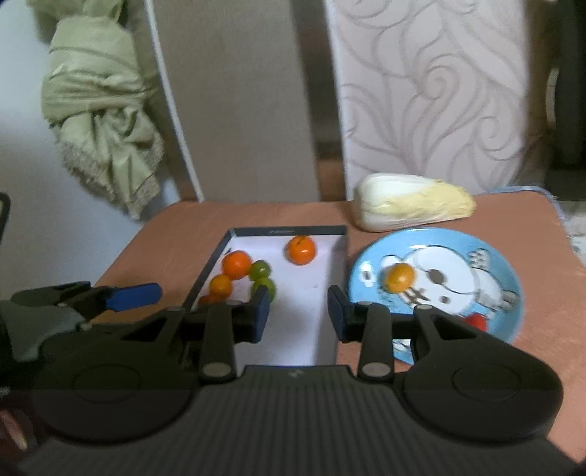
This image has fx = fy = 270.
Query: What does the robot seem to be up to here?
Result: It seems to be moving small fruit-like items between a tray and a plate.
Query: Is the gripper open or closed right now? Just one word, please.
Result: Open
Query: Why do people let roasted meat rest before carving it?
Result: Resting helps the meat hold on to its juices when it is cut.
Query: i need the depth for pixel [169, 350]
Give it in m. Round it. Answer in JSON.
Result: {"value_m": 0.06}
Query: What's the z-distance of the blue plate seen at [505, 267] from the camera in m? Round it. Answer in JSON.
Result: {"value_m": 0.25}
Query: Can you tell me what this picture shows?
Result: A black gripper reaches over a brown surface holding a pale tray and a blue-rimmed plate, both with small colourful round items on them.
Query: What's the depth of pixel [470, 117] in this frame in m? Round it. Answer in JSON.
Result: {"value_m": 0.43}
